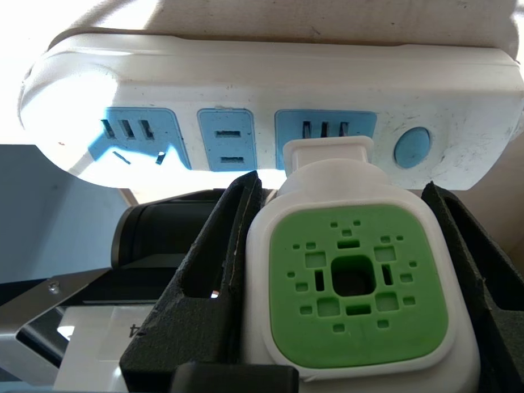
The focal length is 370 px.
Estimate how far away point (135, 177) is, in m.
0.179
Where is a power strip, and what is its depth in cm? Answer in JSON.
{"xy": [265, 85], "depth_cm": 15.1}
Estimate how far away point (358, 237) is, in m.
0.093
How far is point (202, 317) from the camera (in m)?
0.081
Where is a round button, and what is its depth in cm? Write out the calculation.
Position in the image: (411, 147)
Opposite edges: (394, 148), (430, 148)
Apparent span = 430 - 394 = 36 px
True span ≈ 1.7 cm
Depth = focal length × true span / apparent span = 370 × 1.7 / 36 = 17.5 cm
